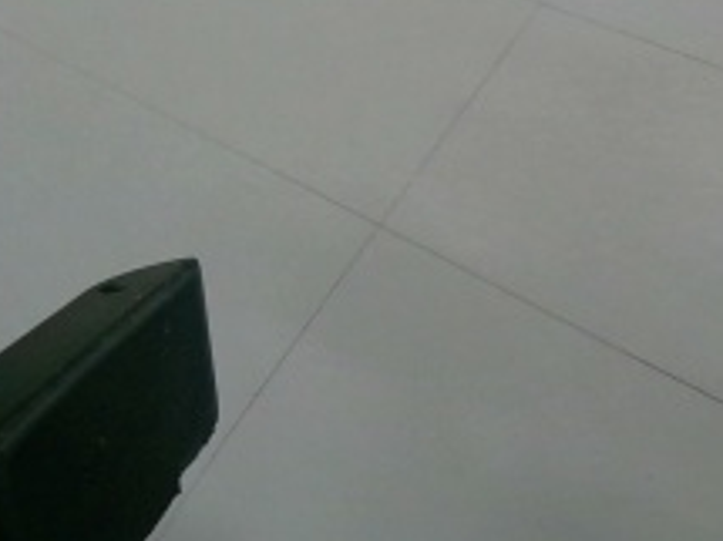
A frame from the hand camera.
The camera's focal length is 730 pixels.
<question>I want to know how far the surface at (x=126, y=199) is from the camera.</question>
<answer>24.1 centimeters.</answer>
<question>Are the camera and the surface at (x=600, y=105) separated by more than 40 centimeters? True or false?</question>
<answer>False.</answer>
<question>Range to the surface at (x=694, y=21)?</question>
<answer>21.0 centimeters.</answer>
